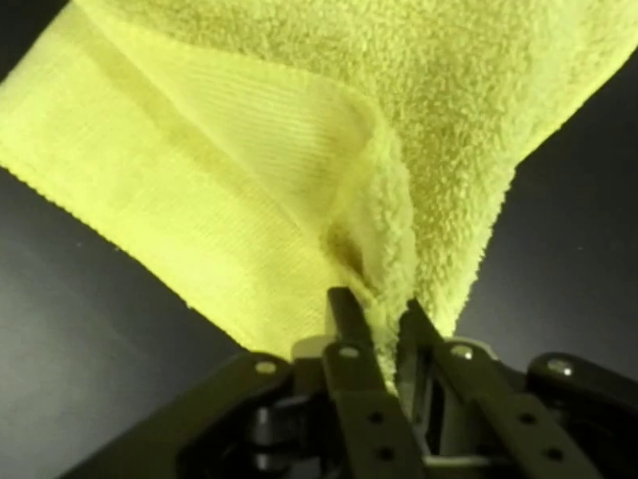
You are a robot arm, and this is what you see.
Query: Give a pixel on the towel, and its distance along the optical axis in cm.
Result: (x=455, y=74), 16cm
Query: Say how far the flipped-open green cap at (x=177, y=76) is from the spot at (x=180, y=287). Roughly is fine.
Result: I don't see any flipped-open green cap in this image.
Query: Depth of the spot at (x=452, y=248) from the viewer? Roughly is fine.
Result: That's 16cm.
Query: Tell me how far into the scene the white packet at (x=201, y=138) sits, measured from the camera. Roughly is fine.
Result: There isn't a white packet in this view.
